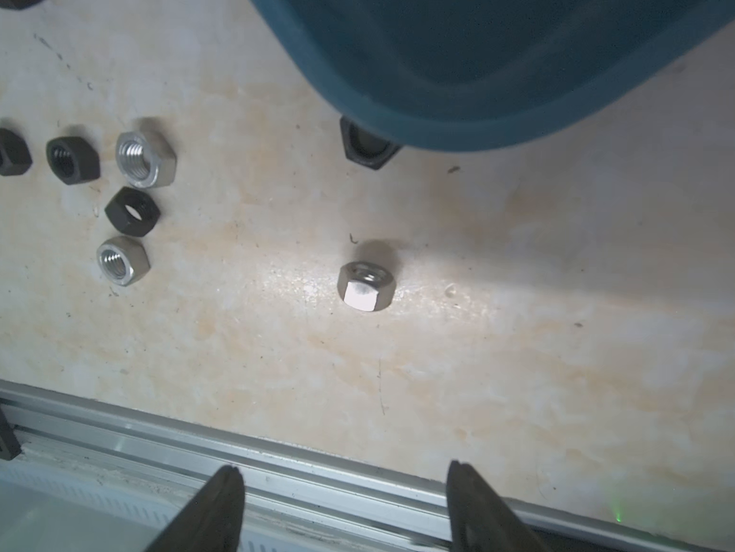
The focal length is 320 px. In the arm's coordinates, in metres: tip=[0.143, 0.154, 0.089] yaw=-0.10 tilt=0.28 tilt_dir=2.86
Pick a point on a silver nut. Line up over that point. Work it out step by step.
Silver nut: at (367, 284)
Spot straight below the gripper: (390, 328)
Gap right in the image ~ -0.010 m
Gap up in the image ~ 0.028 m
Image right, in the arm's axes = (cos(yaw), sin(yaw)) = (cos(-0.10), sin(-0.10)) = (0.995, -0.100)
Image up, in the arm's axes = (-sin(yaw), cos(yaw)) = (0.100, 0.995)
Move = gap right * image right + gap up * image up = -0.010 * (0.995, -0.100) + 0.028 * (0.100, 0.995) = (-0.007, 0.029) m
Target = tip + move = (0.143, 0.154) + (-0.007, 0.029) = (0.136, 0.183) m
Length of the move = sqrt((-0.007)**2 + 0.029**2) = 0.030 m
Lined up already (within 0.02 m)? 0.030 >= 0.02, so no
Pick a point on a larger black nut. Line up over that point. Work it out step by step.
Larger black nut: at (72, 155)
Spot straight below the gripper: (390, 328)
Gap right in the image ~ -0.166 m
Gap up in the image ~ 0.077 m
Image right, in the arm's axes = (cos(yaw), sin(yaw)) = (cos(-0.10), sin(-0.10)) = (0.995, -0.100)
Image up, in the arm's axes = (-sin(yaw), cos(yaw)) = (0.100, 0.995)
Move = gap right * image right + gap up * image up = -0.166 * (0.995, -0.100) + 0.077 * (0.100, 0.995) = (-0.157, 0.093) m
Target = tip + move = (0.143, 0.154) + (-0.157, 0.093) = (-0.014, 0.247) m
Length of the move = sqrt((-0.157)**2 + 0.093**2) = 0.182 m
Lined up already (within 0.02 m)? 0.182 >= 0.02, so no
